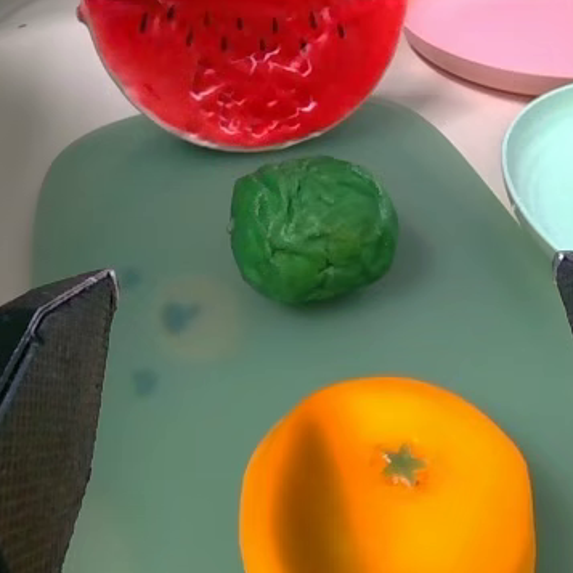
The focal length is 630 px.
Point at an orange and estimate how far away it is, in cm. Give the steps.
Position in the image: (387, 493)
Endpoints: (239, 504), (532, 504)
Span in the image = 532 - 239 = 293 px
True span: about 6.6 cm
Depth = focal length * true span / span in the image = 630 * 6.6 / 293 = 14.2 cm
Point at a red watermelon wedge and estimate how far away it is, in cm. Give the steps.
Position in the image: (241, 65)
Endpoints: (109, 69), (392, 56)
Span in the image = sqrt((392 - 109)^2 + (69 - 56)^2) = 283 px
True span: about 14.0 cm
Depth = focal length * true span / span in the image = 630 * 14.0 / 283 = 31.2 cm
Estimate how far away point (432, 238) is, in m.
0.27
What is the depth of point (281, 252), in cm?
21.6
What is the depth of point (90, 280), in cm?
9.0
